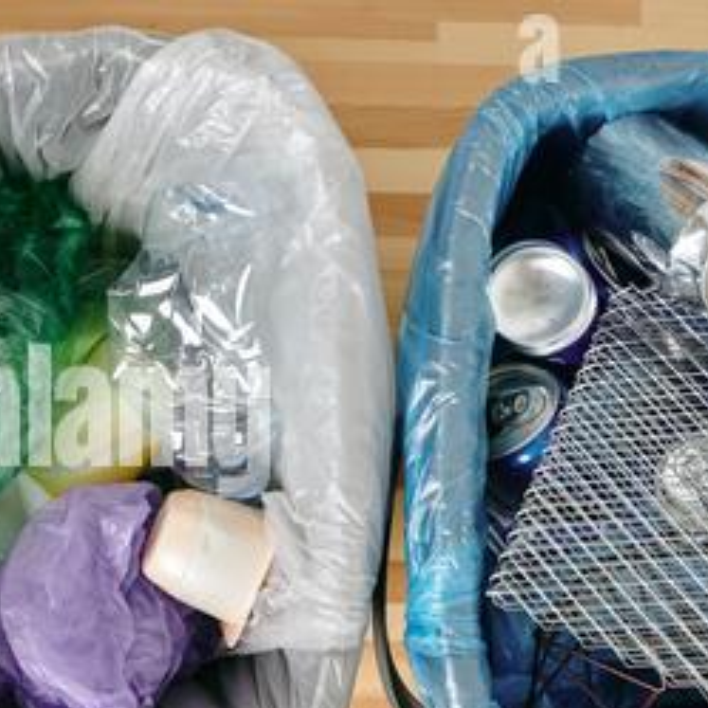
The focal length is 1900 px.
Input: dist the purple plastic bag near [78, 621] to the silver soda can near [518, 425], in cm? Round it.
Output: 27 cm
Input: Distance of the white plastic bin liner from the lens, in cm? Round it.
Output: 102 cm
